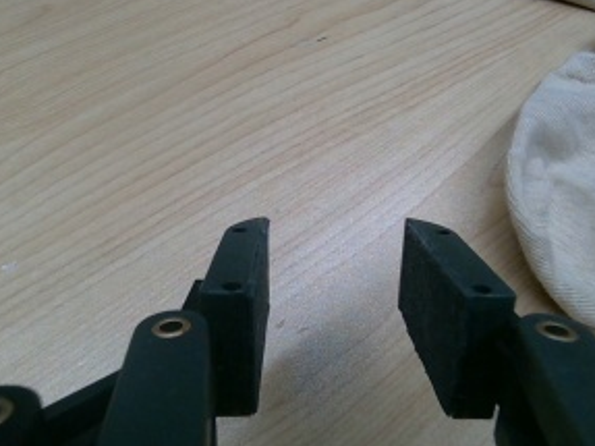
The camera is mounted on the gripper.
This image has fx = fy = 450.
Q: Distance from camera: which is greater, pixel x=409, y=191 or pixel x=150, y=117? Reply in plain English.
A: Pixel x=150, y=117 is farther.
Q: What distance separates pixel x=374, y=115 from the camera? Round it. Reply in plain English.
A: Roughly 7 in.
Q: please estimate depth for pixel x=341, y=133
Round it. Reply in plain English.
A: Roughly 7 in.
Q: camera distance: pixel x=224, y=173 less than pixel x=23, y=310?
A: No
